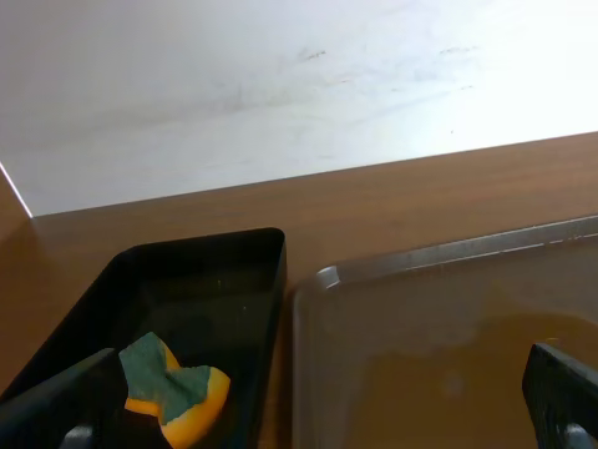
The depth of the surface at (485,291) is 33.3 cm.
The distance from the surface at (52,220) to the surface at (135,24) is 34.8 cm.
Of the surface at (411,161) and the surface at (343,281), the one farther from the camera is the surface at (411,161).
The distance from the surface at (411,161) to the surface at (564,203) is 22.6 cm.
